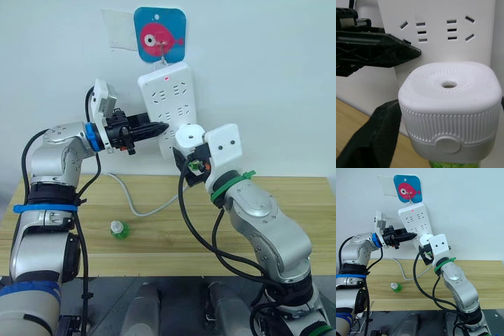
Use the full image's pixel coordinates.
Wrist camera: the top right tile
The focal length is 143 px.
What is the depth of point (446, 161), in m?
0.078
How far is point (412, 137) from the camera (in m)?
0.079
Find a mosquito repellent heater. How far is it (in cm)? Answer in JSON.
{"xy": [449, 105], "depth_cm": 6.6}
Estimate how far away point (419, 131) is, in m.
0.073
